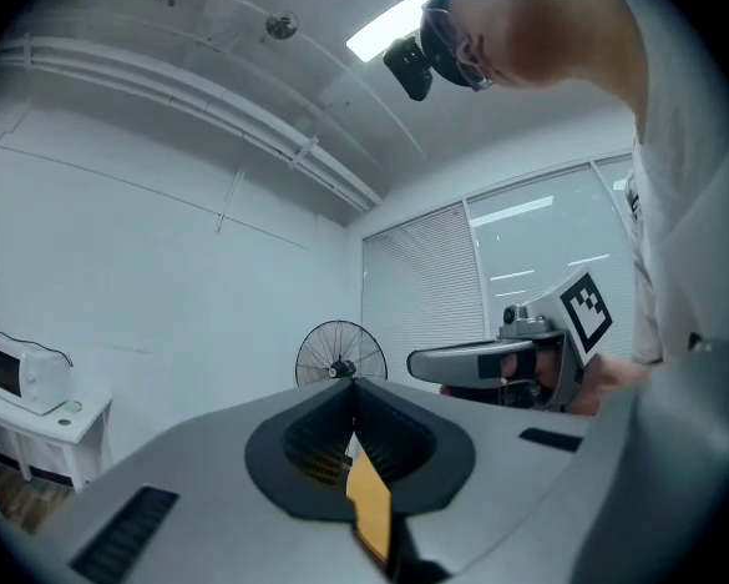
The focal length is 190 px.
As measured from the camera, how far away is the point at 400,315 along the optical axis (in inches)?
62.48

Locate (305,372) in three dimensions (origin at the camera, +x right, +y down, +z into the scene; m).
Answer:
(-0.442, 0.618, 1.336)

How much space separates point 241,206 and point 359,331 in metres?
1.432

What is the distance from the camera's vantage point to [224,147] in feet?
3.913

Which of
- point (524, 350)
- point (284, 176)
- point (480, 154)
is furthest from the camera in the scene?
point (284, 176)

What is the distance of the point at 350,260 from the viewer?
6.841 ft

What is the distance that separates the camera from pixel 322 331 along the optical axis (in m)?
1.459

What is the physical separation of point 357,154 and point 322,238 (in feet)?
4.107

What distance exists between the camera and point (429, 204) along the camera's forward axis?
158.7 centimetres

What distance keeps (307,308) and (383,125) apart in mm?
2246

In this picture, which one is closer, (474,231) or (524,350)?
(524,350)

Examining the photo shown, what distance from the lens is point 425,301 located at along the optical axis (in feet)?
4.818

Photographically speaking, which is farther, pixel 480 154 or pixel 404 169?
pixel 404 169

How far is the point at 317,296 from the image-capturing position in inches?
70.63

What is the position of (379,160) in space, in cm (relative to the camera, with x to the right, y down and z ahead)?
(20.6, -166.3, 209.8)

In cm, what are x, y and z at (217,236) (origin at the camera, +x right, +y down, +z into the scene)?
(-109.6, -41.7, 115.0)

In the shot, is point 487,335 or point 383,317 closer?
point 487,335

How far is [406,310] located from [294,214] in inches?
55.77

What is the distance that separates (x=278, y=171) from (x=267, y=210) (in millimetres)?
524

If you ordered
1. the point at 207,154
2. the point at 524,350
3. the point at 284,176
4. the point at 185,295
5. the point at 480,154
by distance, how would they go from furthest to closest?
the point at 284,176 > the point at 480,154 > the point at 207,154 > the point at 185,295 > the point at 524,350

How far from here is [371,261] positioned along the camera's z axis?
1894 millimetres

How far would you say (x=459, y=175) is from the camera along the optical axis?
1.432 m

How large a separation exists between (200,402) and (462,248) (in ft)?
7.125
